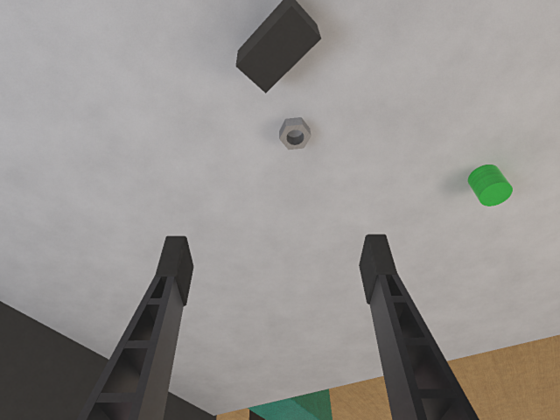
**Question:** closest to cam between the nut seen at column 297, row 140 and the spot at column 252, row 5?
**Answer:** spot at column 252, row 5

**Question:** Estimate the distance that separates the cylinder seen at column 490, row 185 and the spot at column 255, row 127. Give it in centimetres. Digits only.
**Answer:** 23.8

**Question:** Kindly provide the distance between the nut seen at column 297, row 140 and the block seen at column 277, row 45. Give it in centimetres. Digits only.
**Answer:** 10.3

